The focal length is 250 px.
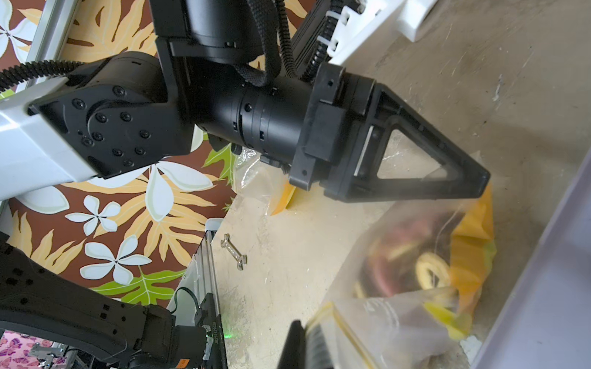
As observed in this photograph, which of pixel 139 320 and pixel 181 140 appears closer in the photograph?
pixel 181 140

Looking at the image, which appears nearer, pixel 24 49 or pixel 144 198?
pixel 24 49

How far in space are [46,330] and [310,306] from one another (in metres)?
0.31

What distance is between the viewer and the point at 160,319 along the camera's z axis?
42.1 cm

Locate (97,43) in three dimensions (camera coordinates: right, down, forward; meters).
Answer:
(-0.363, -0.241, 0.477)

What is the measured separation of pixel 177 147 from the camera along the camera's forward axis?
0.17 meters

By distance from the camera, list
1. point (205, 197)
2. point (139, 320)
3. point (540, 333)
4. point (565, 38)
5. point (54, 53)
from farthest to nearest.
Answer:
point (205, 197) > point (54, 53) > point (139, 320) > point (565, 38) > point (540, 333)

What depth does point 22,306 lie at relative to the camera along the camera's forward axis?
0.898 feet

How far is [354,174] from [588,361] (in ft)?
0.52

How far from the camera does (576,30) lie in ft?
0.62

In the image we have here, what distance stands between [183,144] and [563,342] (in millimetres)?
259

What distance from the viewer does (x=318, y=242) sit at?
1.099ft

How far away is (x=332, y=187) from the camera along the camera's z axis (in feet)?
0.49

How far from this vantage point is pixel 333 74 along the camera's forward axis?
0.427ft

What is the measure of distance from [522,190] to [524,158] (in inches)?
0.95

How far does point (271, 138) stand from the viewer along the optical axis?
165mm

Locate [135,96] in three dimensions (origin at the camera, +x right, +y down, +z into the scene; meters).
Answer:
(-0.096, -0.049, 0.154)

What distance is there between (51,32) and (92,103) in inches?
17.37

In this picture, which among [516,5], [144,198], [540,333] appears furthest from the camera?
[144,198]

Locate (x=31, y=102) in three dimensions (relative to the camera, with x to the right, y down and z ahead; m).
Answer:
(-0.157, -0.045, 0.154)

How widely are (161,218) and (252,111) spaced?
59.2cm

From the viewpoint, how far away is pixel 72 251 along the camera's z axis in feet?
1.96

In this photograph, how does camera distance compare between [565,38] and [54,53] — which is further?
[54,53]
